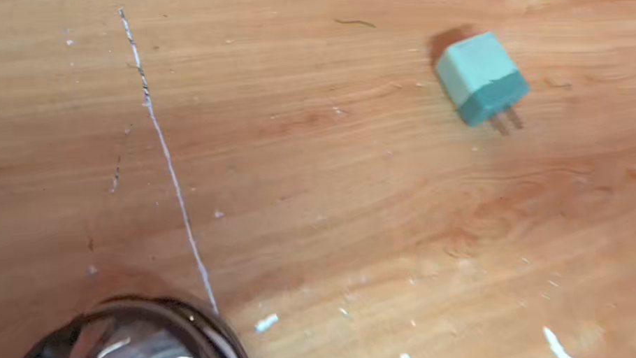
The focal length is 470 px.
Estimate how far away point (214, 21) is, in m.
0.267
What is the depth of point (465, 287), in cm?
25.1
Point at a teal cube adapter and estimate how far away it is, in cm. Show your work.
Position in the image: (480, 77)
Edges: (459, 41), (501, 112)
Span in the image = √((501 - 459)² + (112 - 41)²) = 82 px
True span ≈ 4.8 cm
Distance from the camera = focal length × true span / span in the image = 470 × 4.8 / 82 = 27.5 cm
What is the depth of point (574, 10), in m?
0.377
